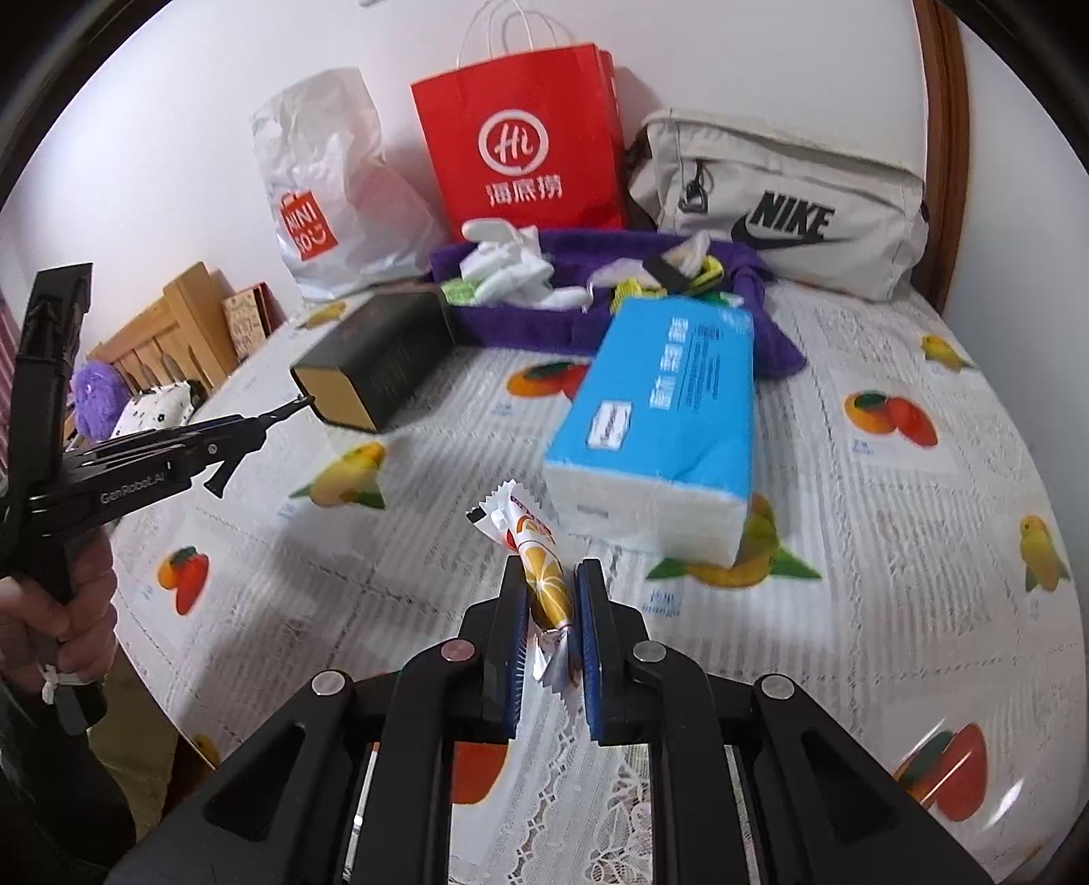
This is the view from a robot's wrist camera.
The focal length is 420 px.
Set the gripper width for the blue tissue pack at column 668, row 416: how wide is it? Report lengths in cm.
8.5 cm

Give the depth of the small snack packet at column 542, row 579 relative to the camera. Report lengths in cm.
10.8 cm

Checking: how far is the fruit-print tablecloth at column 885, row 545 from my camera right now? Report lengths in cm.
17.1 cm

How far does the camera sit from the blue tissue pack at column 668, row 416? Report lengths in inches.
7.0 in

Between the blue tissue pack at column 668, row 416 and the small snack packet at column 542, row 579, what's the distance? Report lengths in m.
0.101 m

